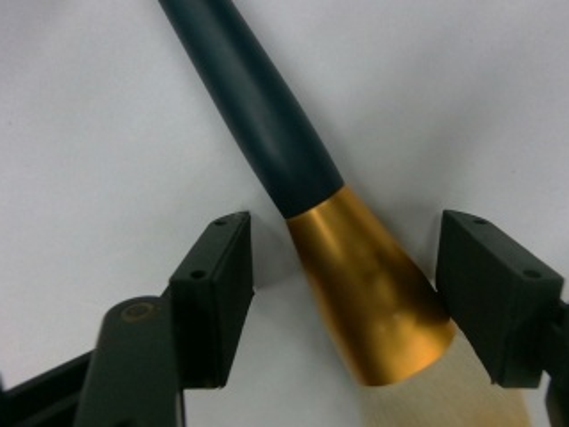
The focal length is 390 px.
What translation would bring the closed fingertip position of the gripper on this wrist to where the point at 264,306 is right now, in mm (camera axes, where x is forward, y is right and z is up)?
(-6, -24, -18)

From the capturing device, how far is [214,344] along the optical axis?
6.3cm

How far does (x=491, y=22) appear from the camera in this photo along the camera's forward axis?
0.283ft

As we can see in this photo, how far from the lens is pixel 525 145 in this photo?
3.65 inches

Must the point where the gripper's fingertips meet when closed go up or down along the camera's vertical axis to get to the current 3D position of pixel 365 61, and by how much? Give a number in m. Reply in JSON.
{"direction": "up", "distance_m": 0.043}

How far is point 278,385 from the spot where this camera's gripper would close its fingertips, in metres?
0.047

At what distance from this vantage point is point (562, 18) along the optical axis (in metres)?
0.085

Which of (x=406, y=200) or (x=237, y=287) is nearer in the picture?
(x=237, y=287)

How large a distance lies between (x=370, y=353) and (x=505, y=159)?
6.0 centimetres

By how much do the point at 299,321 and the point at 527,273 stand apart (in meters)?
0.063

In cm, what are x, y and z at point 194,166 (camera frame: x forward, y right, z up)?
(9.7, -2.2, 1.2)

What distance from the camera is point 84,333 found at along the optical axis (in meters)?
0.110

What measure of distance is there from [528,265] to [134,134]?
89 millimetres

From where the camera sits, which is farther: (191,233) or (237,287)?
(191,233)

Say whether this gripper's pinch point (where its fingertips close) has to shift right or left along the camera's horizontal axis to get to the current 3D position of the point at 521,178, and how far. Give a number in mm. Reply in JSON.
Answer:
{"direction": "right", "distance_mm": 43}

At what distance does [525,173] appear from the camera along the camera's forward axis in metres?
0.095

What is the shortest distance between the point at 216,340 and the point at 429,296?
0.151 feet

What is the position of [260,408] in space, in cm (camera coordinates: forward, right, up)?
(11.5, -0.7, -5.8)

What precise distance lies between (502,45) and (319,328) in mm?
86

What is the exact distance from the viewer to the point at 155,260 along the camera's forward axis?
0.104 meters

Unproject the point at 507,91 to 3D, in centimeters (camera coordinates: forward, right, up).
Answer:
(9.0, 5.5, 3.0)

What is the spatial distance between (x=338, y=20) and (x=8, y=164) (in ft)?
0.284

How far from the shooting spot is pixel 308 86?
0.092m

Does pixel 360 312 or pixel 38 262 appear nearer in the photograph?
pixel 360 312

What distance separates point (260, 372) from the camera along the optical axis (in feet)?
0.366
